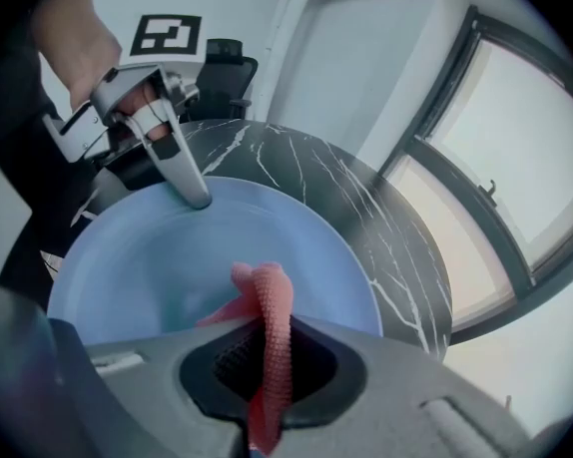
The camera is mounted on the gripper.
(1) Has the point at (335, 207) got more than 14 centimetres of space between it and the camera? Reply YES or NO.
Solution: YES
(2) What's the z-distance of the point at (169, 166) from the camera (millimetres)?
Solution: 100 millimetres
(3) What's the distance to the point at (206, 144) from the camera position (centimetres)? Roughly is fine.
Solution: 27 centimetres
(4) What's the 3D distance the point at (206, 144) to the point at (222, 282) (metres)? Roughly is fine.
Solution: 0.30 metres
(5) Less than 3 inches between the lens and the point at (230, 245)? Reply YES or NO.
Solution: NO
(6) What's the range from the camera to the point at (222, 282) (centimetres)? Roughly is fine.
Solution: 12 centimetres
